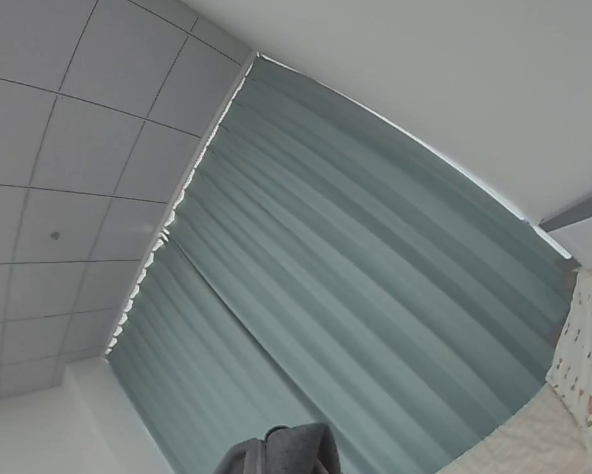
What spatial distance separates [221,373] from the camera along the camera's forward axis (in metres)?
2.37

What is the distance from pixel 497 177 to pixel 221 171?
1.84 m

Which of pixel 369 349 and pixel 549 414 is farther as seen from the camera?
pixel 369 349

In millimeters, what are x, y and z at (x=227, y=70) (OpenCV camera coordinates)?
(-464, -1189, 2261)

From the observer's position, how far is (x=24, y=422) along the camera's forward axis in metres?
2.37

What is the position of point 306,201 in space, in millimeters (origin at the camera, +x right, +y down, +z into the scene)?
(64, -215, 2099)

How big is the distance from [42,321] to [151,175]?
157.5cm

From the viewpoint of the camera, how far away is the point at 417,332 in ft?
5.64

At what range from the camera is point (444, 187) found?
170.9 centimetres

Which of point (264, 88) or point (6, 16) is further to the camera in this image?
point (264, 88)

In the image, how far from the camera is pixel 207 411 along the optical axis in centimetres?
243.0

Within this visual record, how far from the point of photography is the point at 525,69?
404 mm

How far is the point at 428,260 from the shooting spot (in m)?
1.73

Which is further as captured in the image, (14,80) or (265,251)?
(265,251)

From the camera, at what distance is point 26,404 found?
2.52 metres

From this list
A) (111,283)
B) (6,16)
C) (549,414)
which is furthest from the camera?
(111,283)

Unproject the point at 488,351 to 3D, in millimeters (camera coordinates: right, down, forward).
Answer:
(979, 553, 1536)

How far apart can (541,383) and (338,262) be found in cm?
126.1

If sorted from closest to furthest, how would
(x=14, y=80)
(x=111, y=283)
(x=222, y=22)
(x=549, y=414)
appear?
(x=549, y=414), (x=14, y=80), (x=222, y=22), (x=111, y=283)

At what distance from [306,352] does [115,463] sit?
2131mm

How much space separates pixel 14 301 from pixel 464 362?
303.0cm

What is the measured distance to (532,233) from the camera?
1.48 meters

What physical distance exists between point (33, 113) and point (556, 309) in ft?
9.35
